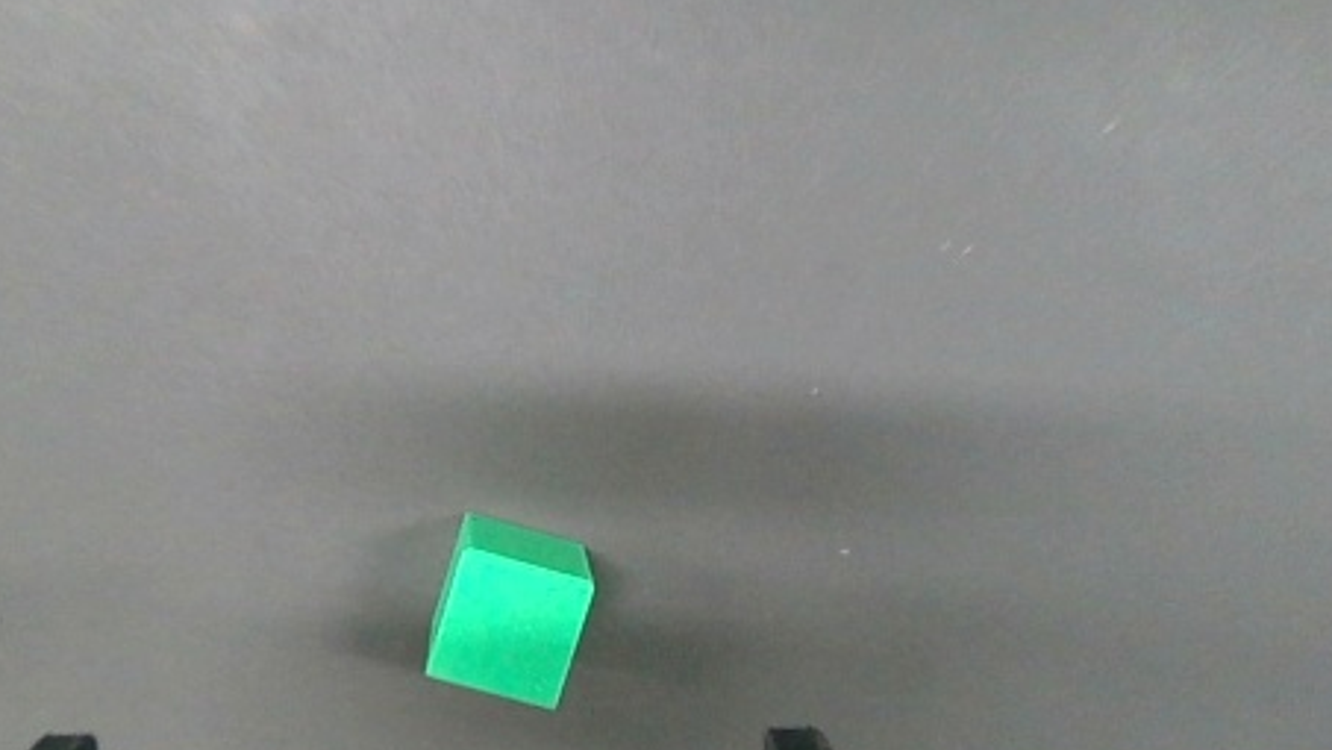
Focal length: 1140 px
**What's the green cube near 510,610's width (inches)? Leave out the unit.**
1.4

